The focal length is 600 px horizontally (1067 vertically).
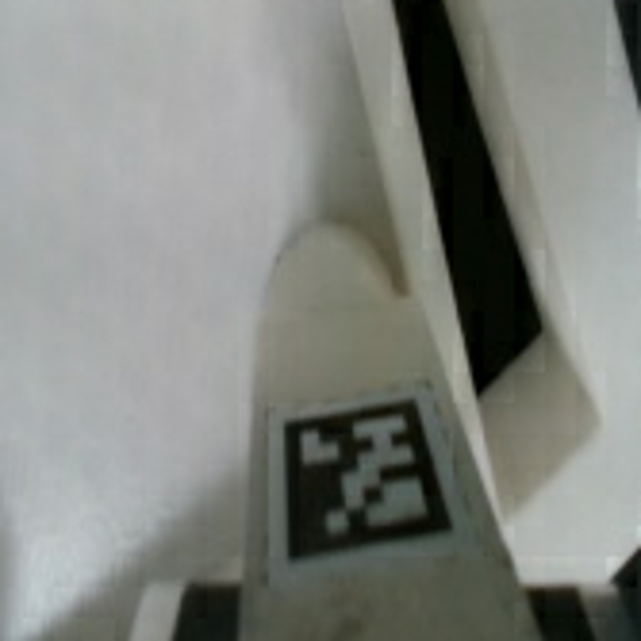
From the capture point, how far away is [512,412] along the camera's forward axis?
13.2cm

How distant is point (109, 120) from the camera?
127 mm

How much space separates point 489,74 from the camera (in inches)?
4.17

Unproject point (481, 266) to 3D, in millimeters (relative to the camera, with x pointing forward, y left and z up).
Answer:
(140, -38, 7)

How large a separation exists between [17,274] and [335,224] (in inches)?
2.69

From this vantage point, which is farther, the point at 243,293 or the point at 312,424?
the point at 243,293

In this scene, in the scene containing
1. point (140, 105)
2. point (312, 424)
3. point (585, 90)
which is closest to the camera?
point (312, 424)

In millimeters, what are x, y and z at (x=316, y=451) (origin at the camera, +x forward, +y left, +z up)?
(78, 0, -9)

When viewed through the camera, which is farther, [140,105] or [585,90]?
[140,105]

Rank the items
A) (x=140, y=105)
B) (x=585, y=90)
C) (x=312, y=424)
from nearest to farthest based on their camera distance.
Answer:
(x=312, y=424) < (x=585, y=90) < (x=140, y=105)

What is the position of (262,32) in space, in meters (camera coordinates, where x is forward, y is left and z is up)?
(0.125, 0.012, 0.034)

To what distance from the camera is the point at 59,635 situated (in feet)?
0.49

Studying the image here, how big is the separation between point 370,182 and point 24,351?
0.08m

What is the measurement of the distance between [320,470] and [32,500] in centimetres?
9.4

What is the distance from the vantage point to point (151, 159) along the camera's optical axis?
129mm

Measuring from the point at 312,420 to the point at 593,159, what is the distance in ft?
0.20

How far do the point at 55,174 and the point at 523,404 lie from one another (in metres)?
0.10

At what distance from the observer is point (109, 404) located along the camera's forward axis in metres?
0.14

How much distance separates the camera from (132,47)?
124 millimetres

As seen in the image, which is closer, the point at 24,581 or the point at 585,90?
the point at 585,90

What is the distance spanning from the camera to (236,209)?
132 millimetres

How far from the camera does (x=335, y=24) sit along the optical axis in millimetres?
126
